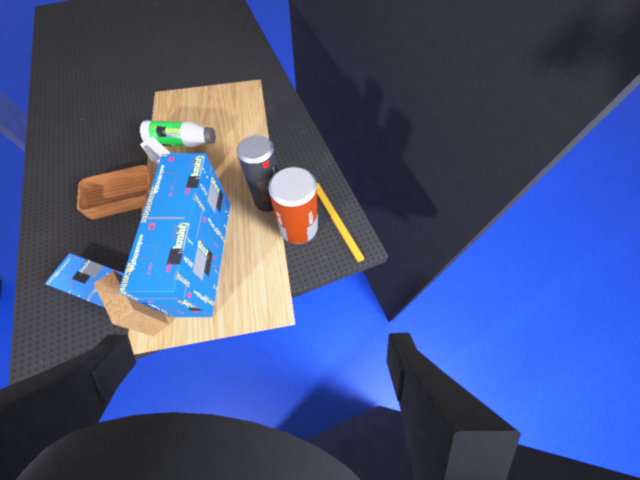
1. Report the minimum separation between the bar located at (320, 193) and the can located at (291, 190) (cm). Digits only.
3
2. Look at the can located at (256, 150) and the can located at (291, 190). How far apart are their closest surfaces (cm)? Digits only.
2
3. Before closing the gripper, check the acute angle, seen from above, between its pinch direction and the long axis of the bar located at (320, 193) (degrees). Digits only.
64
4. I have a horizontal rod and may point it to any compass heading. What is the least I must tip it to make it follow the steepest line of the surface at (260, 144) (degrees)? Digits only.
0
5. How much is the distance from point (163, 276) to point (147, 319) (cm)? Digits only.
10
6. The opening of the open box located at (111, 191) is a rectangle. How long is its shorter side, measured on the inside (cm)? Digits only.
7
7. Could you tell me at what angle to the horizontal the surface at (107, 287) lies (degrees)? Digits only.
0
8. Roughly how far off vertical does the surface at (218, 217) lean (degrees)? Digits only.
0
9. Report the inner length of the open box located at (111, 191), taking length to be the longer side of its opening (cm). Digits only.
11
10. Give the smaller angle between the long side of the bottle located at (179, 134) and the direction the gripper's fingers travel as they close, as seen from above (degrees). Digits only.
3
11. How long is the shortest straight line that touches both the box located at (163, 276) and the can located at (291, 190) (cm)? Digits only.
9
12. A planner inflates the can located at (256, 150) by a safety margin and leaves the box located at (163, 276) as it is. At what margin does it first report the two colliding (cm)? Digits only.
4
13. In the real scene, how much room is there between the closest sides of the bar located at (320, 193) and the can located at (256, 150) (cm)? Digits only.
6
